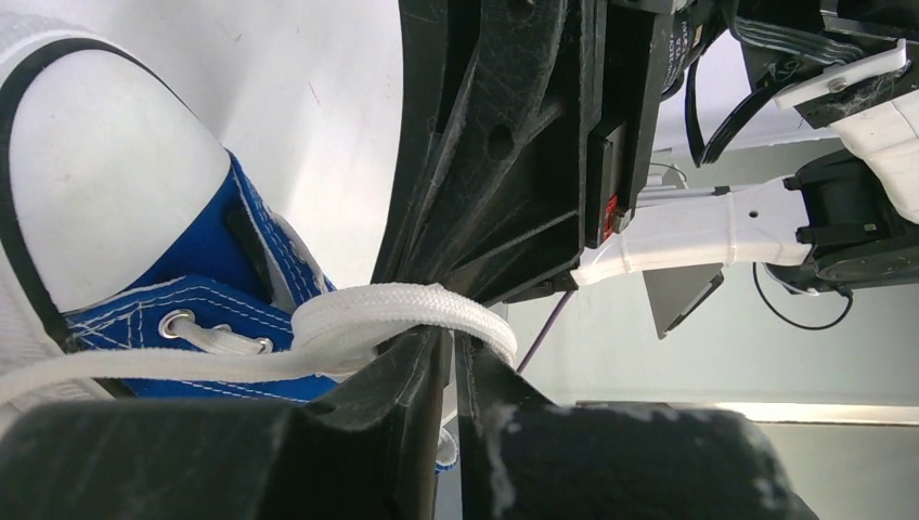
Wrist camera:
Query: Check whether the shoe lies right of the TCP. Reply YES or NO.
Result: NO
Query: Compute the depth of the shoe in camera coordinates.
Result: about 5.0 in
